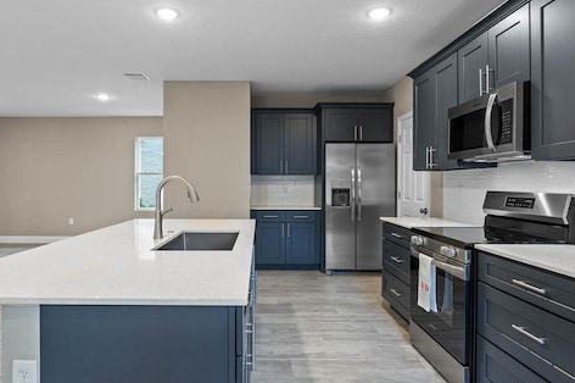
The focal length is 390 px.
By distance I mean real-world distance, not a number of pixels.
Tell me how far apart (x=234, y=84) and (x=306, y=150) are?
4.70 feet

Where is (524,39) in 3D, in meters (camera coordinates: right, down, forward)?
(1.37, -0.88, 2.36)

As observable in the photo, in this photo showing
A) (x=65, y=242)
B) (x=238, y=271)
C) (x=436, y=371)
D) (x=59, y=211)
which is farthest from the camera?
(x=59, y=211)

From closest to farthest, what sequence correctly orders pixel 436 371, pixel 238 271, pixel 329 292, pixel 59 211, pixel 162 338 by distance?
pixel 162 338
pixel 238 271
pixel 436 371
pixel 329 292
pixel 59 211

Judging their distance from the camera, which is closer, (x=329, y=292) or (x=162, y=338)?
(x=162, y=338)

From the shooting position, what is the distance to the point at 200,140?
4881 millimetres

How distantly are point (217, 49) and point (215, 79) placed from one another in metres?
1.16

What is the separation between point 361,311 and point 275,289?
1.08m

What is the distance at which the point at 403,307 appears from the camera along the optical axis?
3.38m

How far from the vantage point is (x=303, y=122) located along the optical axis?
563 cm

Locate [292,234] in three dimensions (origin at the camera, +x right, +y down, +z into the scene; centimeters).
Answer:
(6, 60, 544)

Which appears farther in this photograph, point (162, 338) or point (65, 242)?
point (65, 242)

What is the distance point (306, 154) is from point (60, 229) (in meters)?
5.25

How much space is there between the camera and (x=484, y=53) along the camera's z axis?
2752 millimetres

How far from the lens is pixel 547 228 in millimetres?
2461

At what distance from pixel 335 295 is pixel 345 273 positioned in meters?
1.10

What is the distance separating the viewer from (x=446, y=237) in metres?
2.57

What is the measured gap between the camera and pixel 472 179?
11.5 ft

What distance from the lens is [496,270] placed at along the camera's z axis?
2152mm

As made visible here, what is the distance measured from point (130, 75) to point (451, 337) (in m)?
4.21

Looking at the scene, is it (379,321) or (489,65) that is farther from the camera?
(379,321)

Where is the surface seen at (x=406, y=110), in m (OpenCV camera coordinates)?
(1.46, -1.01, 4.95)

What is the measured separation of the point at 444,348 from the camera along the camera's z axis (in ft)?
8.41
